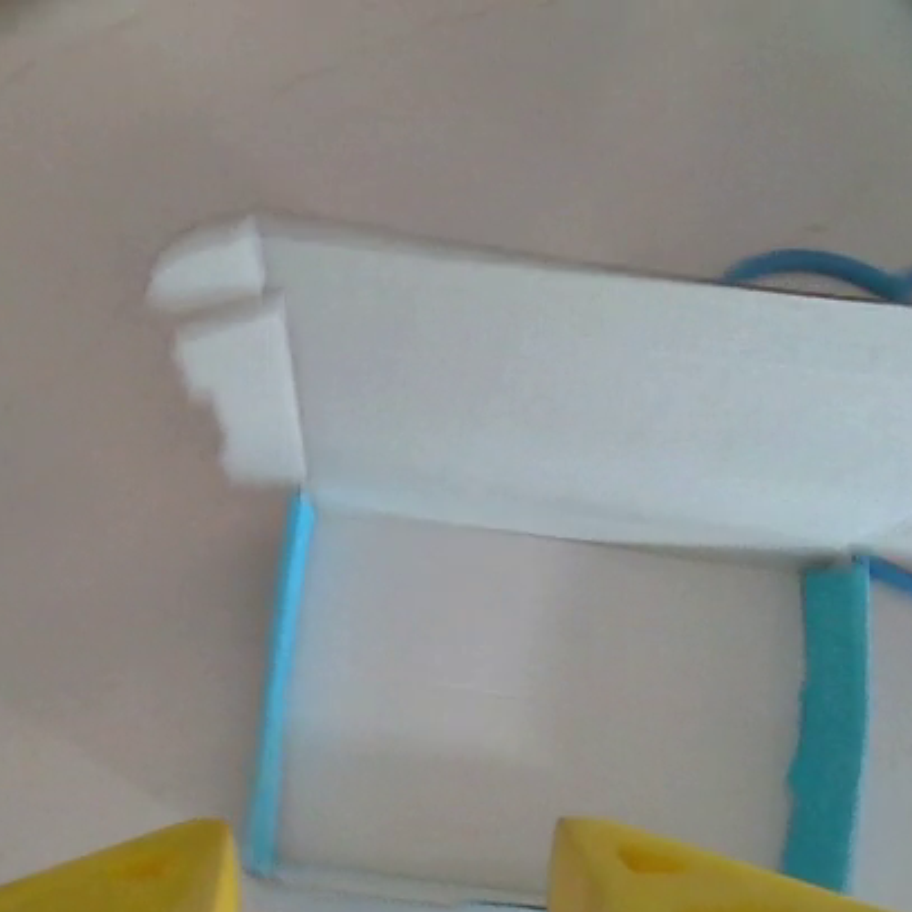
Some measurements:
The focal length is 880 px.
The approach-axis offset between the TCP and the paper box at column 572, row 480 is 207 mm.
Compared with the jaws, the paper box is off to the right.
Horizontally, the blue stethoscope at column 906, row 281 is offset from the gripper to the right.
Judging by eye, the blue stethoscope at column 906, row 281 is 391 mm from the camera.
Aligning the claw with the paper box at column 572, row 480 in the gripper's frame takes 62 mm to the right and 39 mm down.
